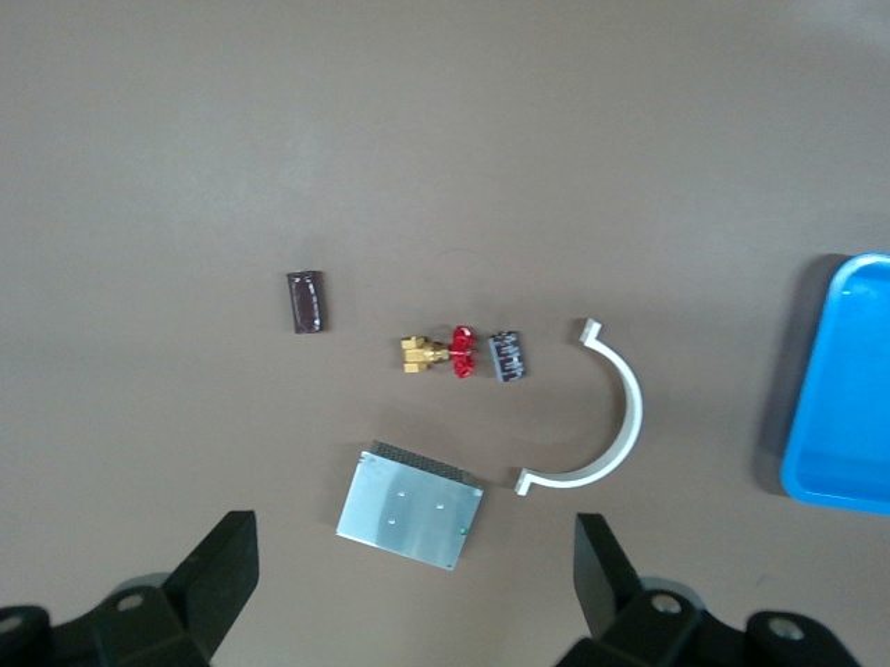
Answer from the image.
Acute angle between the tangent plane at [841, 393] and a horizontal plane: 0 degrees
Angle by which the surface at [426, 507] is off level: 0 degrees
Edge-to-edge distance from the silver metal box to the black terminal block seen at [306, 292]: 13 centimetres
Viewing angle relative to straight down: 9 degrees
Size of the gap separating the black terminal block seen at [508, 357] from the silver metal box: 10 centimetres
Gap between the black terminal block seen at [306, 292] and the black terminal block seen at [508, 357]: 16 centimetres
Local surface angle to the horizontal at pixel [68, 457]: 0 degrees
